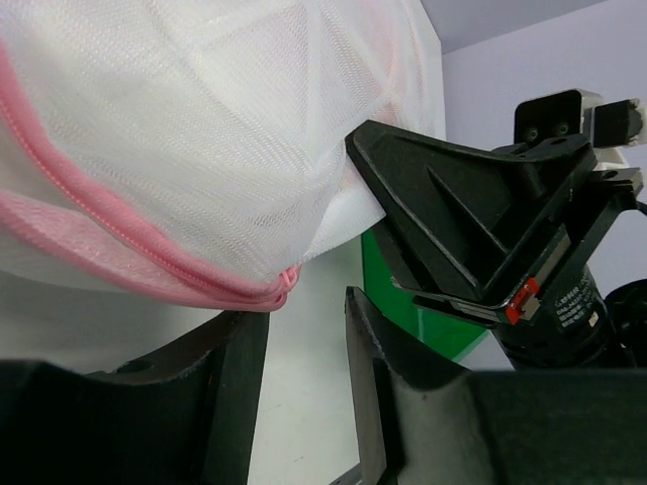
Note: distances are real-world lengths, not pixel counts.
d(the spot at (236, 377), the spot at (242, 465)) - 1 inch.
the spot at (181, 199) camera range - 4 inches.
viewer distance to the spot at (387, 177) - 6 inches.
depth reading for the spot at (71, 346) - 7 inches.
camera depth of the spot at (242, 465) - 4 inches.
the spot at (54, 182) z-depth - 3 inches.
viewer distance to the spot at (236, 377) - 4 inches.
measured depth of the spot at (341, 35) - 5 inches.
